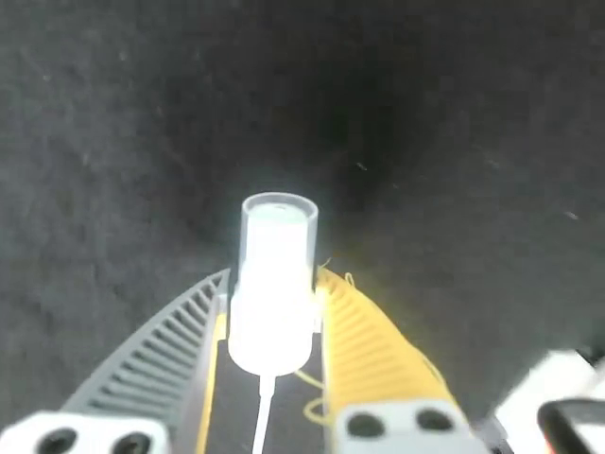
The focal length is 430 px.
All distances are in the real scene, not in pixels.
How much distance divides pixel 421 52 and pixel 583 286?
5.45 inches

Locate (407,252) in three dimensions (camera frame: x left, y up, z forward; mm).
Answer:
(-44, -12, 161)

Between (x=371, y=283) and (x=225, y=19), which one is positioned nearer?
(x=225, y=19)

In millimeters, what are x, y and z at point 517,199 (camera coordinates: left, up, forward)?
(-81, 8, 156)

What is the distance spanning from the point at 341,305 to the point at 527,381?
0.540 ft

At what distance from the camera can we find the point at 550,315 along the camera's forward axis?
0.648 ft

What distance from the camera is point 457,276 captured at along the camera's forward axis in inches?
6.80

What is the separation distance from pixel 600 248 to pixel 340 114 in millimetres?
132

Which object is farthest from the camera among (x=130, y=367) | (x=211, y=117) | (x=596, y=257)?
(x=596, y=257)

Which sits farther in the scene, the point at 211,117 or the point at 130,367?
the point at 211,117

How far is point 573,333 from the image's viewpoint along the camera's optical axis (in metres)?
0.209

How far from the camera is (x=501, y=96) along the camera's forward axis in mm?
131

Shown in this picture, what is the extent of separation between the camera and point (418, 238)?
15.9cm

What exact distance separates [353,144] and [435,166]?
0.098 feet

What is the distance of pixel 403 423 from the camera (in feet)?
0.252

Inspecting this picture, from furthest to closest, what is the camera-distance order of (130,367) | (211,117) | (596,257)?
1. (596,257)
2. (211,117)
3. (130,367)

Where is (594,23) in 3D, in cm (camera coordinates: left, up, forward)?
(-9.0, 5.9, 12.7)

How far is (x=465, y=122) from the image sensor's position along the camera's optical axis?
0.438 feet

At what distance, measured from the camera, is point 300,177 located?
0.448ft

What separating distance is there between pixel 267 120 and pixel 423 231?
7.2 cm

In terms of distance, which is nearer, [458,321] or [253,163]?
[253,163]

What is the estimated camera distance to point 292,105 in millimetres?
125

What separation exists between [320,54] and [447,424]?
94 millimetres
